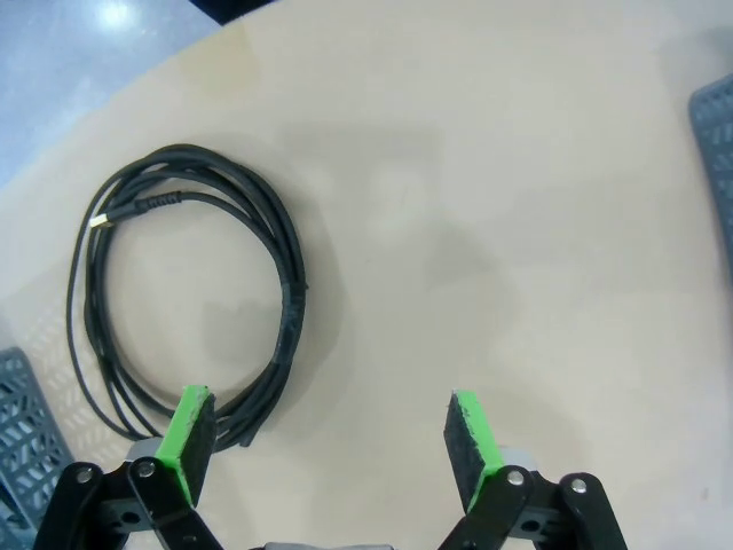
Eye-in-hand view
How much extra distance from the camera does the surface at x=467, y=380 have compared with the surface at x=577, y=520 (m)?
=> 0.14
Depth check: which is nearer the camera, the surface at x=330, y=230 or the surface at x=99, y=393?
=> surface at x=330, y=230
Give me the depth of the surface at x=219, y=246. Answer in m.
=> 0.22
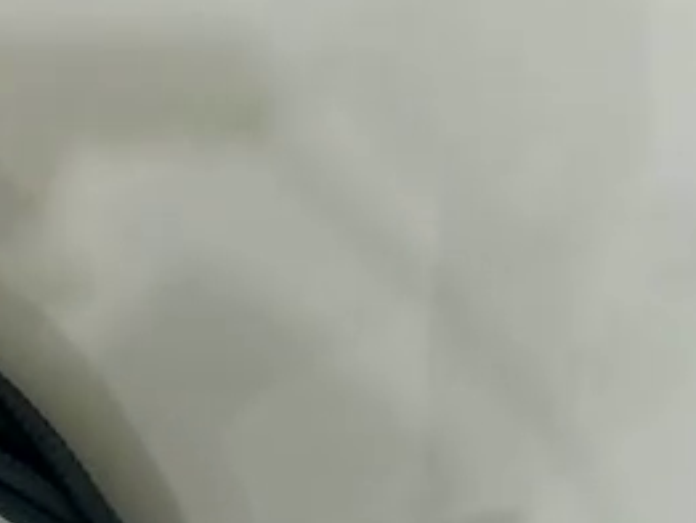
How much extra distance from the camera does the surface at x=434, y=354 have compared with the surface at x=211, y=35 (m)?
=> 0.02
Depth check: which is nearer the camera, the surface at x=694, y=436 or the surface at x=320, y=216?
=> surface at x=320, y=216
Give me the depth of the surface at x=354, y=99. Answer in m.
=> 0.15
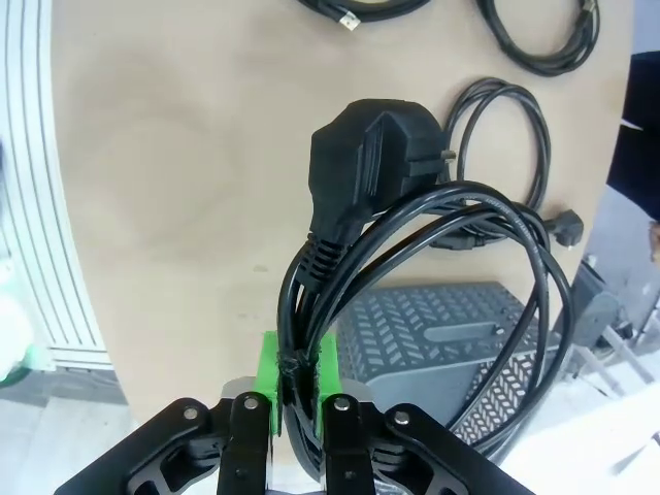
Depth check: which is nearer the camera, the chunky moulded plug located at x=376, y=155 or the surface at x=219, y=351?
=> chunky moulded plug located at x=376, y=155
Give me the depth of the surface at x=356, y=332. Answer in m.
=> 0.33
